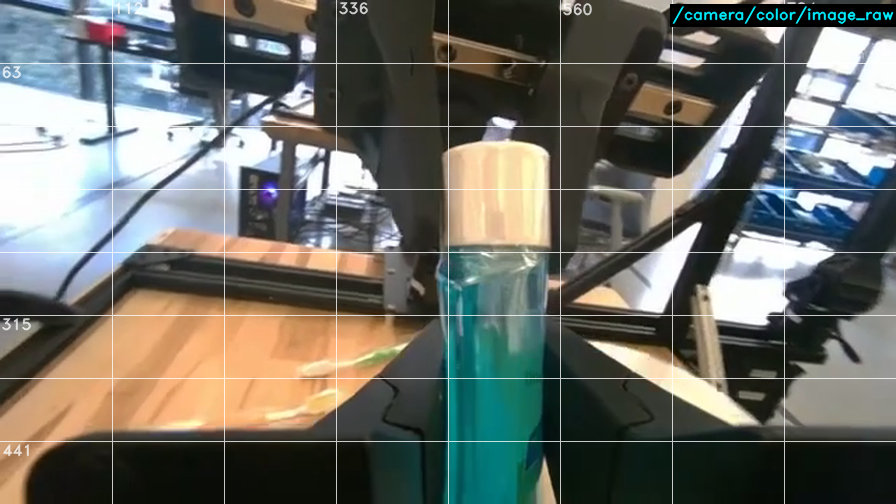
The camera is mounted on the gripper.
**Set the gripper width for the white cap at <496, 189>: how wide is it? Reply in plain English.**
2.0cm wide.

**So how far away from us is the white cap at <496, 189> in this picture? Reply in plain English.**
I'd say 8.4cm.

